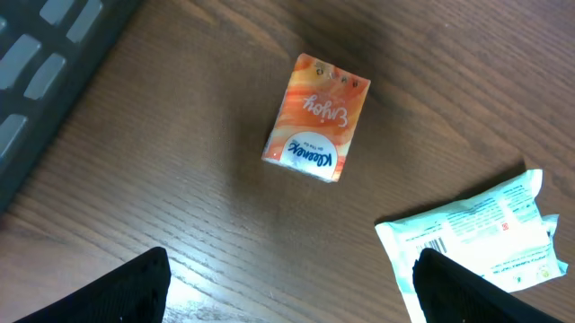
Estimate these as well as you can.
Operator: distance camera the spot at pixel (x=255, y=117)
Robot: 21.4 centimeters
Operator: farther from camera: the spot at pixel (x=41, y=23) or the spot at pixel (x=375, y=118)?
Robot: the spot at pixel (x=375, y=118)
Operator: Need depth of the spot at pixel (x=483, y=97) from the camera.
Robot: 24.0 centimeters
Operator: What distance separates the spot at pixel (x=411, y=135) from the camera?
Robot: 23.0 centimeters
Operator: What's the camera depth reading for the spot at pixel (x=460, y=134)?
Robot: 23.6 centimeters
